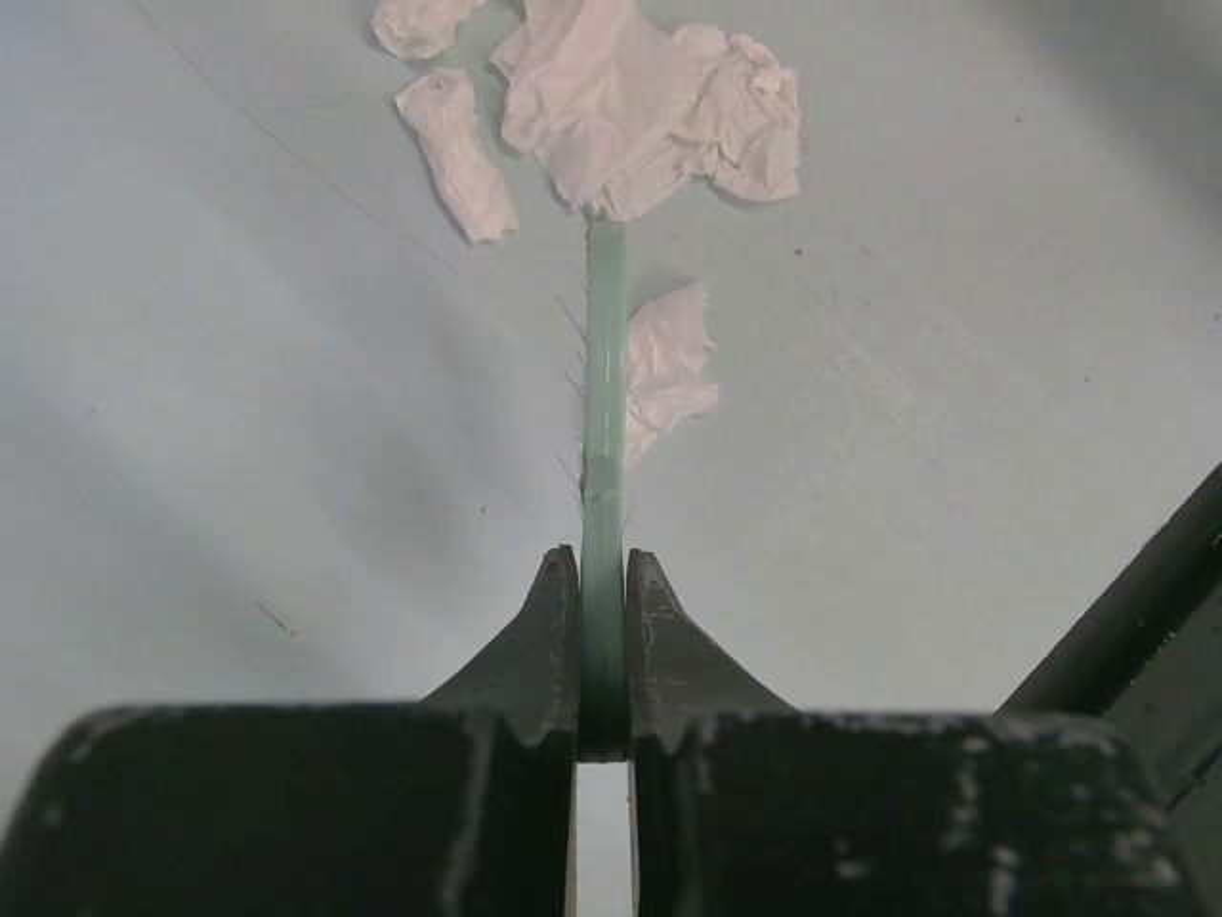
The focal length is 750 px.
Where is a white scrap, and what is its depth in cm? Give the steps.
Pixel: (440, 104)
Edge pixels: (425, 76), (502, 234)
Apparent size = sqrt((502 - 425)^2 + (234 - 76)^2) = 176 px
Real size: about 9.5 cm
Distance from the camera = focal length * real size / apparent size = 750 * 9.5 / 176 = 40.5 cm
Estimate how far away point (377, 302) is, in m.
0.392
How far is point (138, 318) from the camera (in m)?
0.388
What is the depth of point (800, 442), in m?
0.399
